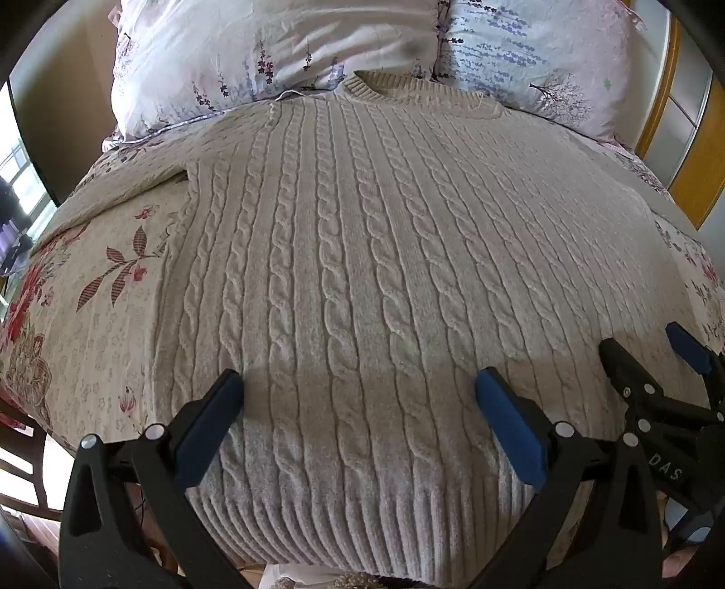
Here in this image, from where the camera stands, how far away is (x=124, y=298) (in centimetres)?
13.3

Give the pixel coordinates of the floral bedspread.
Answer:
[105, 290]

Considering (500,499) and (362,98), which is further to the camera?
(362,98)

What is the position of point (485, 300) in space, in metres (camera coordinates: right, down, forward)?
(0.061, 0.002, 0.126)

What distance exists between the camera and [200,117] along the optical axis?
0.995 ft

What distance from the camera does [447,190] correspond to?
175mm

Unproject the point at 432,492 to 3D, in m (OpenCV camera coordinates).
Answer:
(0.026, 0.073, 0.082)

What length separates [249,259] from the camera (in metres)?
0.141

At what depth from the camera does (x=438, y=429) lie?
0.095 metres

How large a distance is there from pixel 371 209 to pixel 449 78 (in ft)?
1.119

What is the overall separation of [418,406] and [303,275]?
8.1 centimetres

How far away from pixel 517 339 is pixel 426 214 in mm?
89

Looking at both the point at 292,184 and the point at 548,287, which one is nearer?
the point at 548,287

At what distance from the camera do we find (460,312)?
0.404 ft

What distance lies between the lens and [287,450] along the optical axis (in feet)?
0.299

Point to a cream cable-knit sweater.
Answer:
[362,254]

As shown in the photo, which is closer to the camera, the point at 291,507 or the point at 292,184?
the point at 291,507

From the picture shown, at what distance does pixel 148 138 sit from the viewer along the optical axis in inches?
11.73

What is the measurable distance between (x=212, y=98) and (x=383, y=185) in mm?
312

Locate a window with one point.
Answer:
[17,182]
